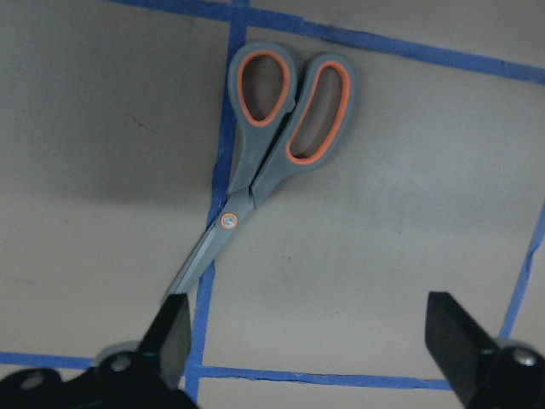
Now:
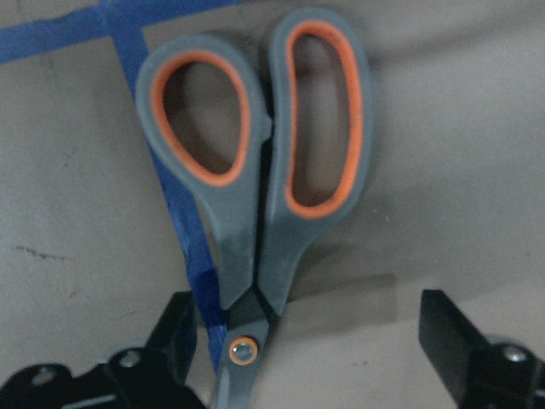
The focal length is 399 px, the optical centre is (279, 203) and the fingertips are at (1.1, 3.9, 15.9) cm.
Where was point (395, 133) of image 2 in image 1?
[355, 137]
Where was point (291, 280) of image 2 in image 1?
[270, 190]
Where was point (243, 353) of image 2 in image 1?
[229, 222]
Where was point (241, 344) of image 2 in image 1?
[229, 217]
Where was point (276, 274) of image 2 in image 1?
[264, 184]
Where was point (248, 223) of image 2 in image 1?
[260, 152]
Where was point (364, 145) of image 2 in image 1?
[336, 136]
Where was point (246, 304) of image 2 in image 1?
[241, 194]
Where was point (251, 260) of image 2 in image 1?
[254, 172]
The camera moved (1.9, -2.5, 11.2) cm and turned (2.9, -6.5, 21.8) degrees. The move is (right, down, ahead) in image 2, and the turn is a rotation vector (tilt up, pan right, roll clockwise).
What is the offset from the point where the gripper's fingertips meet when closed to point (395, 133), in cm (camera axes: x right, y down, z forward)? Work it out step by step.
In image 1: (355, 137)
Lens distortion: small
With the camera's turn undone = (355, 137) rotated by (-2.9, 6.5, -21.8) degrees = (374, 123)
Disparity in x = 374 - 395 = -21 px
Pixels from centre = 374 - 279 = 95 px
Depth = (focal length × move right - pixels from centre × move ahead) / disparity = (399 × 1.9 - 95 × 11.2) / (-21) = (758.1 - 1064) / (-21) = -305.9 / (-21) = 14.6 cm
Right of the camera = (x - centre x) × depth / focal length = (395 - 279) × 14.6 / 399 = 4.2 cm
Down from the camera = (y - centre y) × depth / focal length = (133 - 203) × 14.6 / 399 = -2.6 cm
Offset = (right, down, depth) - fingertips = (4.2, -2.6, 14.6) - (1.1, 3.9, 15.9) = (3.1, -6.5, -1.3) cm
Between the fingers? no
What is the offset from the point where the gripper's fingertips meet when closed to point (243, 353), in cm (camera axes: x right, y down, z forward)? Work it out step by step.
In image 1: (229, 222)
Lens distortion: small
With the camera's turn undone = (229, 222) rotated by (-2.9, 6.5, -21.8) degrees = (288, 250)
Disparity in y = 250 - 353 = -103 px
Pixels from centre = 250 - 203 = 47 px
Depth = (focal length × move down - pixels from centre × move ahead) / disparity = (399 × (-2.5) - 47 × 11.2) / (-103) = (-997.5 - 526.4) / (-103) = -1523.9 / (-103) = 14.8 cm
Right of the camera = (x - centre x) × depth / focal length = (243 - 279) × 14.8 / 399 = -1.3 cm
Down from the camera = (y - centre y) × depth / focal length = (353 - 203) × 14.8 / 399 = 5.6 cm
Offset = (right, down, depth) - fingertips = (-1.3, 5.6, 14.8) - (1.1, 3.9, 15.9) = (-2.4, 1.7, -1.1) cm
Between the fingers? maybe
